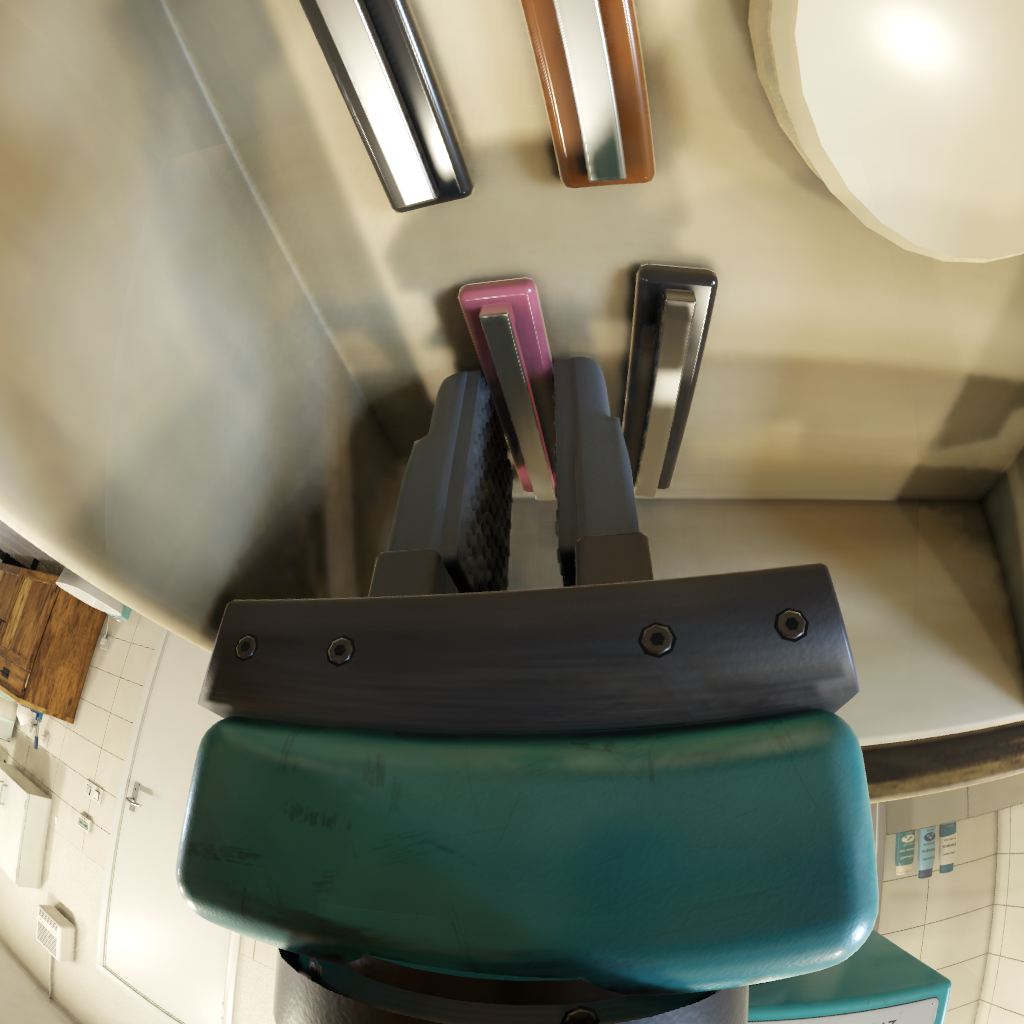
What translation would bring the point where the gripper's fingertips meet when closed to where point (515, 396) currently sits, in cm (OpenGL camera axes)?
(-0.4, 0.3, 1.6)

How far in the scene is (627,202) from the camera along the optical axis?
7.9 centimetres

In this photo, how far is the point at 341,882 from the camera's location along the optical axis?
4.8cm

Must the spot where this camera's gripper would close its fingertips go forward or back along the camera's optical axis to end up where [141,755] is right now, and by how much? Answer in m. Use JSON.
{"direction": "forward", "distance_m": 1.689}

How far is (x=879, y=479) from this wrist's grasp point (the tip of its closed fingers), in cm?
10.9

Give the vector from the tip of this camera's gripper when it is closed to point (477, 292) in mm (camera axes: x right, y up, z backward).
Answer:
(-12, 21, 34)

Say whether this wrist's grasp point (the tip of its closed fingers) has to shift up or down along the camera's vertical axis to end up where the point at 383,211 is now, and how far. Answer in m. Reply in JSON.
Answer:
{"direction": "up", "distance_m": 0.035}

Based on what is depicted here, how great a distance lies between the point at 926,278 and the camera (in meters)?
0.075

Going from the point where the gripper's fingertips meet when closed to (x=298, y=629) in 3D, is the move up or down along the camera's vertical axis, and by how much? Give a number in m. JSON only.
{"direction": "down", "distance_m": 0.040}

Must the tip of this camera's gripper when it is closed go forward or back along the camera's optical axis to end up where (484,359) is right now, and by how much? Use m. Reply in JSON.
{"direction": "back", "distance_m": 0.019}

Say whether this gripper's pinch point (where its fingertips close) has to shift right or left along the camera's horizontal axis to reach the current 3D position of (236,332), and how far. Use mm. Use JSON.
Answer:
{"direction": "left", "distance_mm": 56}

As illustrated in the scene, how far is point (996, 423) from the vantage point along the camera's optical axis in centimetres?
10.0

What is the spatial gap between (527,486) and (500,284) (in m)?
0.068

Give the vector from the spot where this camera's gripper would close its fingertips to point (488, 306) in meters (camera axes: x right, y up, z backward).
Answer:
(-0.010, 0.018, 0.033)

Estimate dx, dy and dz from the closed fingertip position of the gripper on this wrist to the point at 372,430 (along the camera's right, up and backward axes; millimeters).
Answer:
(-44, 0, -10)

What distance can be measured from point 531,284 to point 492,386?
2.9 centimetres

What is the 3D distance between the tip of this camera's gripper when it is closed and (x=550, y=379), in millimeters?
18

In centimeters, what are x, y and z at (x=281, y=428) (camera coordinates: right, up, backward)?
(-4.8, 1.7, -10.0)

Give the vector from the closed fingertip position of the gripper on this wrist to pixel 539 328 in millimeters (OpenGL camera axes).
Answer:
(1, 15, 28)

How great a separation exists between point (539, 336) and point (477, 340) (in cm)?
1.3
